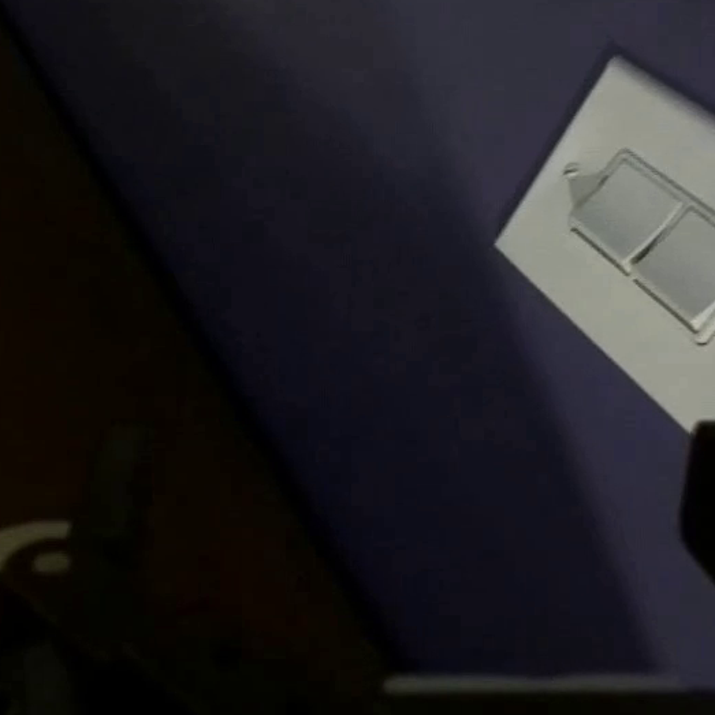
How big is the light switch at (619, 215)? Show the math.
Actual span: about 2.8 cm
Opposite edges: (595, 246), (653, 176)
Span in pixels = sqrt((653 - 595)^2 + (246 - 176)^2) = 91 px
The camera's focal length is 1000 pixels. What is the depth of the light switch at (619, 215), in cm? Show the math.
Depth = focal length * actual span / span in pixels = 1000 * 2.8 / 91 = 30.8 cm
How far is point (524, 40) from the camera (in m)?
0.376
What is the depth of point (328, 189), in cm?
46.6
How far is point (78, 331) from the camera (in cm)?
49.2
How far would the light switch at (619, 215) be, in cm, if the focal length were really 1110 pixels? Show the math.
Depth = focal length * actual span / span in pixels = 1110 * 2.8 / 91 = 34.2 cm
